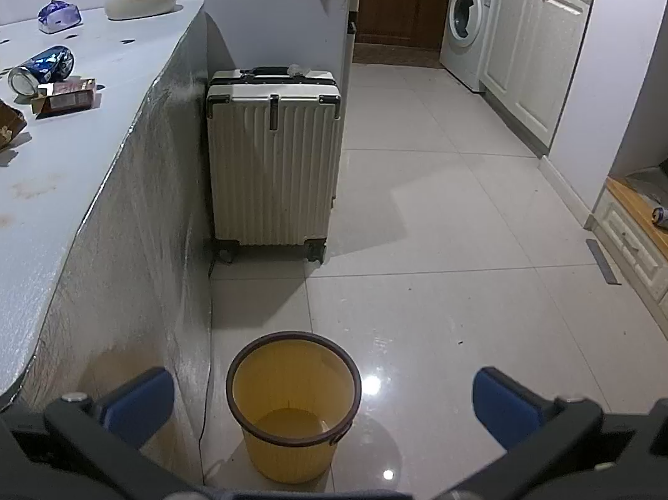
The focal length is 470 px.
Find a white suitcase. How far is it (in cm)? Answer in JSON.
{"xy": [273, 126], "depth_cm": 114.8}
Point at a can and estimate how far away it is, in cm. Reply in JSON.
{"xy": [54, 63], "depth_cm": 55.8}
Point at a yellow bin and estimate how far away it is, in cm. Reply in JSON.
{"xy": [294, 388], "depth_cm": 100.8}
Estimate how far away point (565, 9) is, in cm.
168.1
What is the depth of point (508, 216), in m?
1.731
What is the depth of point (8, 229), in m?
0.341
